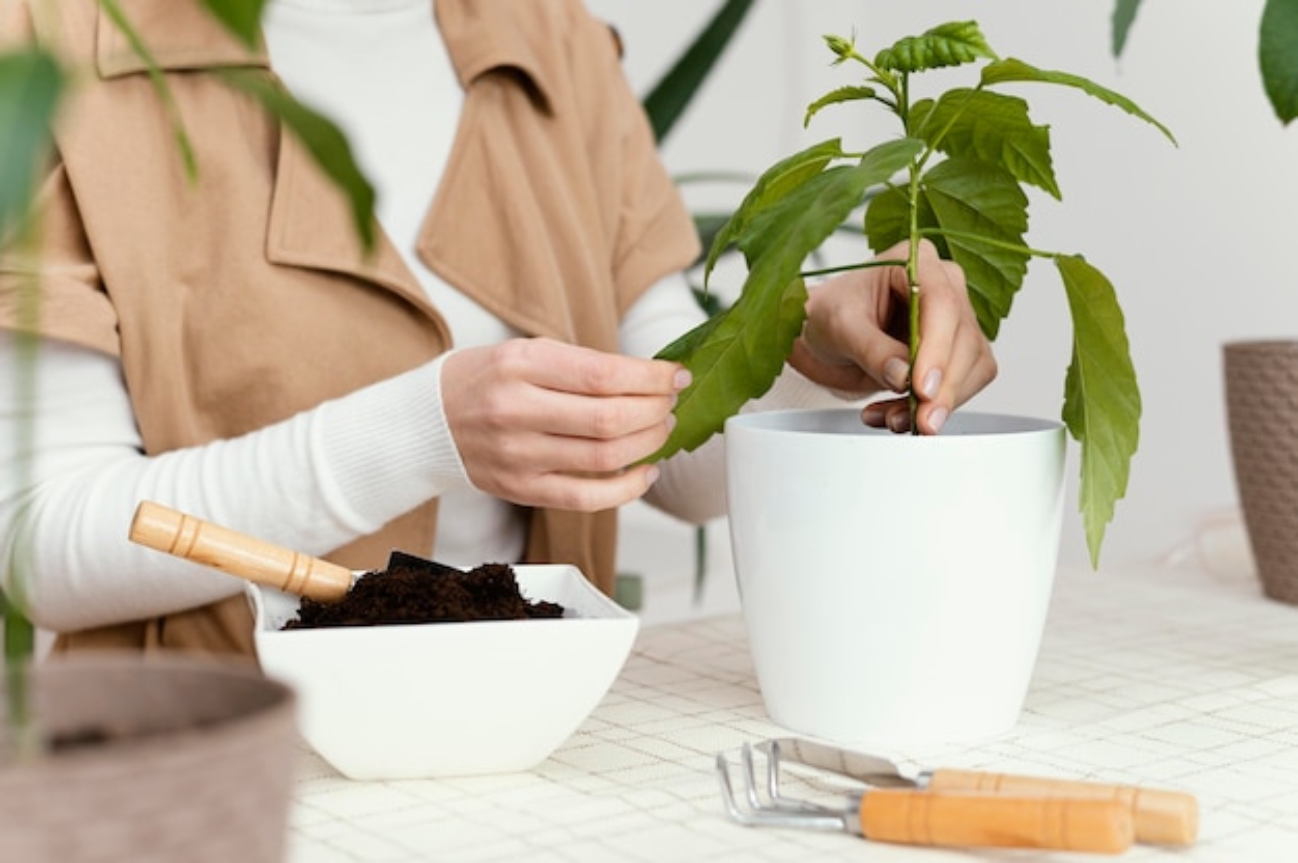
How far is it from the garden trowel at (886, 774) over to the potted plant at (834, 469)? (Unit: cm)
16.0 centimetres

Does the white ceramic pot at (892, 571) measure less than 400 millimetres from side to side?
Yes

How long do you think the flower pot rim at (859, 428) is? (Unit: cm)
18.9 centimetres

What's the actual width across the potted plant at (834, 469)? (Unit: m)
0.232 metres

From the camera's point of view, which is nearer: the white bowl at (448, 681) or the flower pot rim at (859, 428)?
The white bowl

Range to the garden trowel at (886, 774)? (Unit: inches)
45.6 inches

